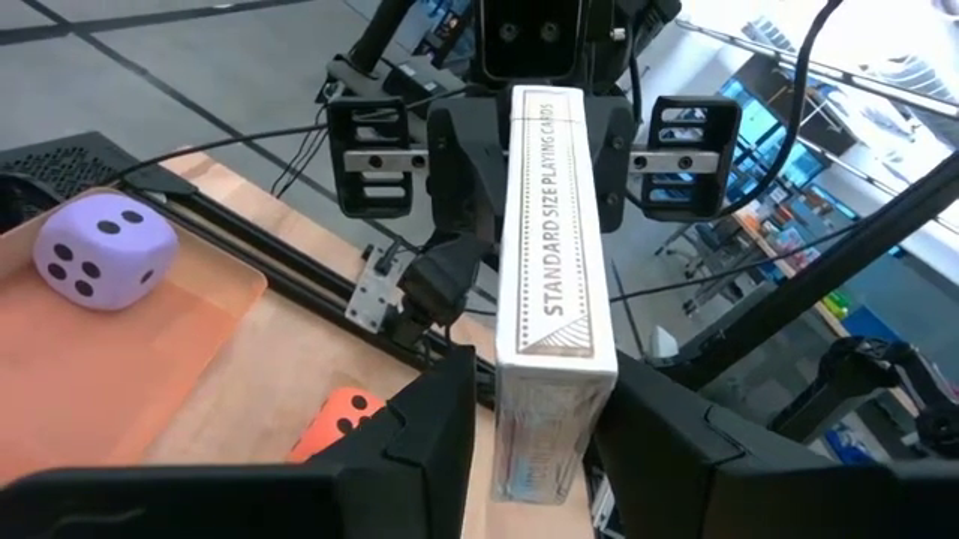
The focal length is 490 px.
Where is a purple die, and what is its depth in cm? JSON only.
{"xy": [99, 256], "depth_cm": 41.7}
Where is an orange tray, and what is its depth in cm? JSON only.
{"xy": [179, 337], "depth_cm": 48.6}
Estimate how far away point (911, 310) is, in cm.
357.2
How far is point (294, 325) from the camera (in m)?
0.59
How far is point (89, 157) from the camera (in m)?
0.94
